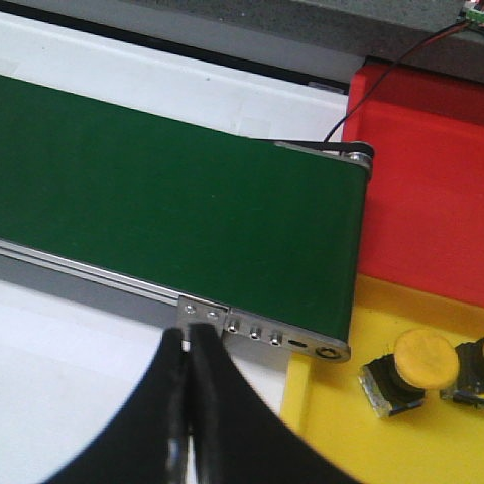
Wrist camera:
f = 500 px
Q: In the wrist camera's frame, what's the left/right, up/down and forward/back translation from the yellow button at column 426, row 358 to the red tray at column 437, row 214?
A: 0.082 metres right, 0.092 metres up, 0.149 metres forward
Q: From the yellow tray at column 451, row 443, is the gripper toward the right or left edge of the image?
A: left
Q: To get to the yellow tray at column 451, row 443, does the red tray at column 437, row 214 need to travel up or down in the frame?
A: down
